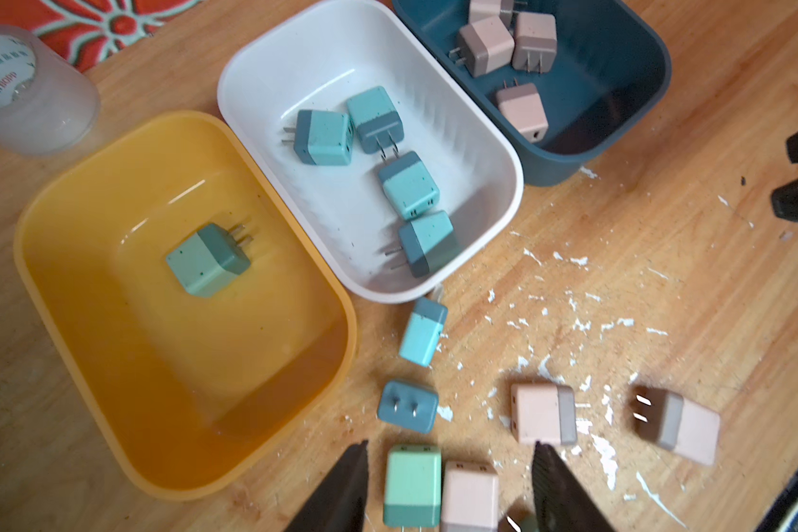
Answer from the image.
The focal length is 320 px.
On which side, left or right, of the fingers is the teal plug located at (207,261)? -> Looks like left.
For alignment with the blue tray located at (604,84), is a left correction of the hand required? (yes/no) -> no
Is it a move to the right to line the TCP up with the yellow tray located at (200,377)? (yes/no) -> no
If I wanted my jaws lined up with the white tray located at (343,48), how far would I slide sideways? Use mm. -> Best guess: 100 mm left.
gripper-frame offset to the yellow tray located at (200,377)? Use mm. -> Go 204 mm left, 101 mm down and 140 mm forward.
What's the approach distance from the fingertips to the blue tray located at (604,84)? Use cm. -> Close to 32.9 cm.
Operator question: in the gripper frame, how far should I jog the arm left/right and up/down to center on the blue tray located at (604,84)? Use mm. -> In the gripper frame, pointing the fingers straight at the blue tray located at (604,84) calls for a shift of 169 mm right and 105 mm up.
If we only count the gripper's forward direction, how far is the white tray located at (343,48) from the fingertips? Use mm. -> 310 mm forward.
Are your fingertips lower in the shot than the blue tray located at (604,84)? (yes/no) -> Yes.
